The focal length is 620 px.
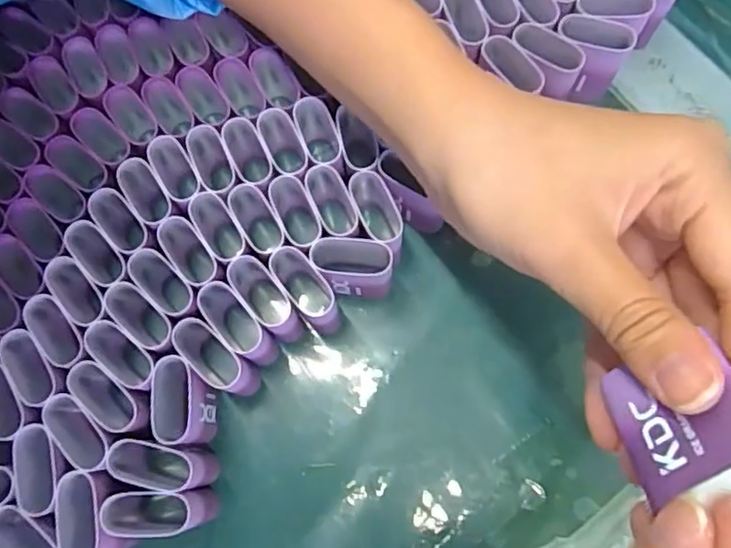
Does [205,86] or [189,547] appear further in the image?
[205,86]

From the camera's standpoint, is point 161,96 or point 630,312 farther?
point 161,96

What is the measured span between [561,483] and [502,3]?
22.0 centimetres

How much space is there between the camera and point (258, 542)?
271 millimetres

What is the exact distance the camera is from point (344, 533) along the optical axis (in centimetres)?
27.2

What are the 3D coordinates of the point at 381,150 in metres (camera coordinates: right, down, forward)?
(0.007, -0.054, 0.271)

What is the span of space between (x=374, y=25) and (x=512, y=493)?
199 millimetres

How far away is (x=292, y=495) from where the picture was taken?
0.915ft

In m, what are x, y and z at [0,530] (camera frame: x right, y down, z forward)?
(-0.142, 0.100, 0.240)

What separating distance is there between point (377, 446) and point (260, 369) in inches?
2.54

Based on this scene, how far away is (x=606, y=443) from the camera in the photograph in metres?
0.19

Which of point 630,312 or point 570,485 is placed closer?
point 630,312

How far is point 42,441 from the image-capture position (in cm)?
26.1

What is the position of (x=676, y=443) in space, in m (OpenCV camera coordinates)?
(0.079, 0.043, 0.158)

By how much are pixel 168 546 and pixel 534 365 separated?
0.18 m

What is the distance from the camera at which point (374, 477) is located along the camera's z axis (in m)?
0.28

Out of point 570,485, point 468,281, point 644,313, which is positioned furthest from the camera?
point 468,281

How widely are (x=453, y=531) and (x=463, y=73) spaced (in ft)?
0.62

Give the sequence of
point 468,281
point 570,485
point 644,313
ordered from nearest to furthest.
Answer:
point 644,313
point 570,485
point 468,281

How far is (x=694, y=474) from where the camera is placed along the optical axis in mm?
152

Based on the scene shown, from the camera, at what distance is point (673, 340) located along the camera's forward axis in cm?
16.0

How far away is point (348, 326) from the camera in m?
0.29

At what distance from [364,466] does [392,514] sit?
23 millimetres
